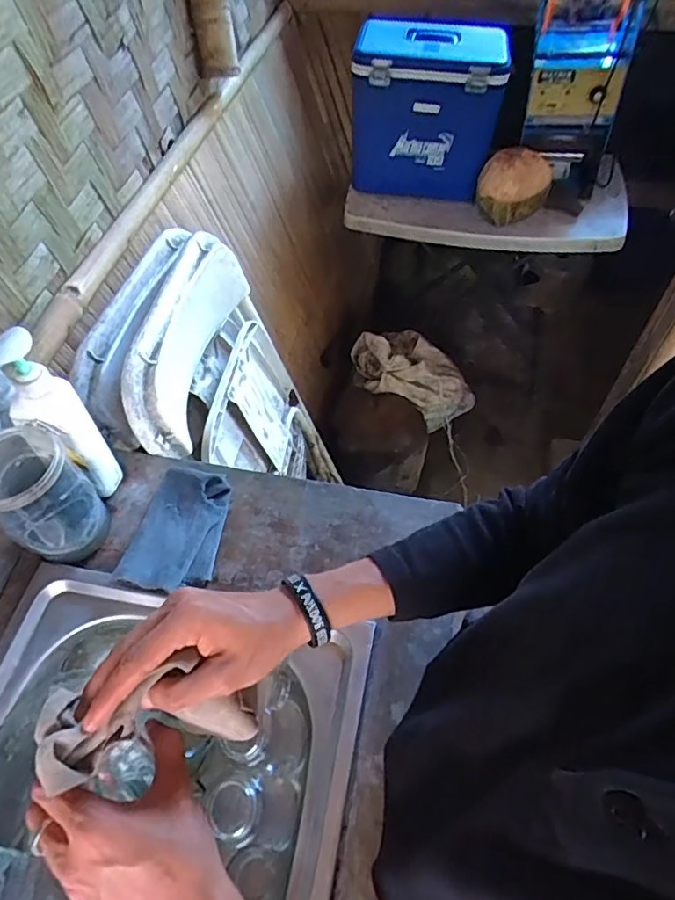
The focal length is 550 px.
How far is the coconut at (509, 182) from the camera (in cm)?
135.9
